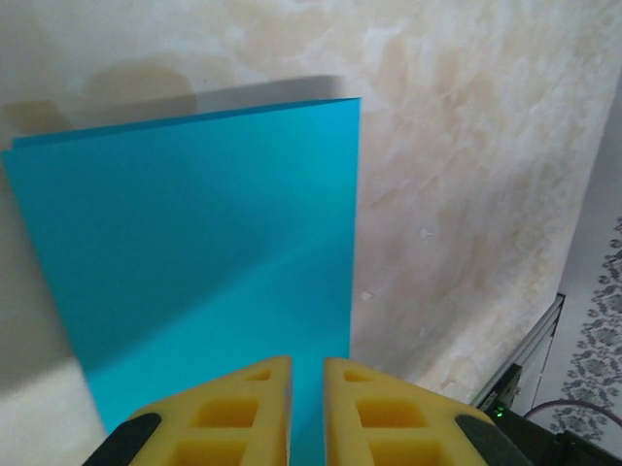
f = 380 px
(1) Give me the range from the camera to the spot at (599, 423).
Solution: 24.5 in
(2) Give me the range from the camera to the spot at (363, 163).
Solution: 6.0 in
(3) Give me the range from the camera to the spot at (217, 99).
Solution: 4.0 in
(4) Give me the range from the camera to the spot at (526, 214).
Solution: 13.2 in
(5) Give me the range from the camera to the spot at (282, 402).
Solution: 2.8 in
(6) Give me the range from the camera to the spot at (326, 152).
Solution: 4.8 in
